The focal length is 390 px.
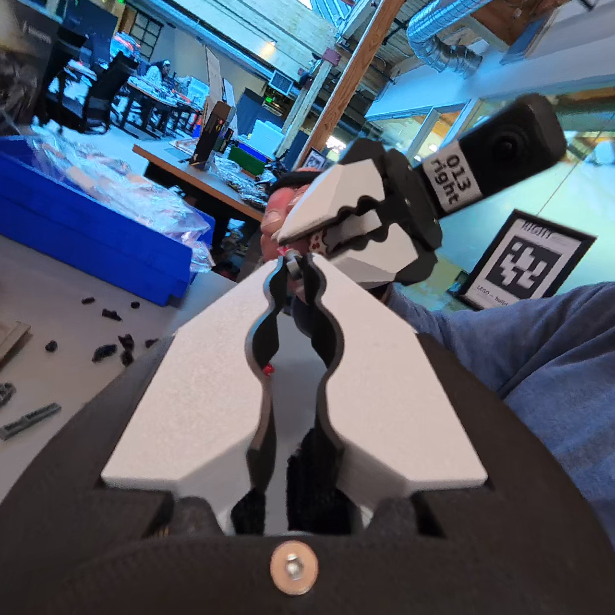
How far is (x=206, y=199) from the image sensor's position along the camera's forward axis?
173.1 centimetres

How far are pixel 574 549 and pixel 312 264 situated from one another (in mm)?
90

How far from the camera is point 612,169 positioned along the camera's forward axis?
297.1 cm

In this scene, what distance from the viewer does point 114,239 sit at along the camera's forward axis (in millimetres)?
489

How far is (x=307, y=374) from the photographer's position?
60.1 centimetres

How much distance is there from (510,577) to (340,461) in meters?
0.029

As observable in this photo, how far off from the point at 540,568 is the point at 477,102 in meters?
4.756

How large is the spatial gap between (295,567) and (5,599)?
3.7cm

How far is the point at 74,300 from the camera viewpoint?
450 mm

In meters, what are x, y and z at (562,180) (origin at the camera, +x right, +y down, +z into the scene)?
(2.073, -1.047, 3.201)

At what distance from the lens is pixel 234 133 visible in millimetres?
3192

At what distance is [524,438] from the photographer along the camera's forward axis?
0.235 ft

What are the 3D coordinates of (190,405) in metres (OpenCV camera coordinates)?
(-0.023, 0.019, 0.076)

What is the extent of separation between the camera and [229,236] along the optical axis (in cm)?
313.1

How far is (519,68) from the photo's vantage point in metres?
3.500

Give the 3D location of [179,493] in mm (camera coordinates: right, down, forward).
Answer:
(-21, 30, 62)

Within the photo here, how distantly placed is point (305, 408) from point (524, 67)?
164.02 inches
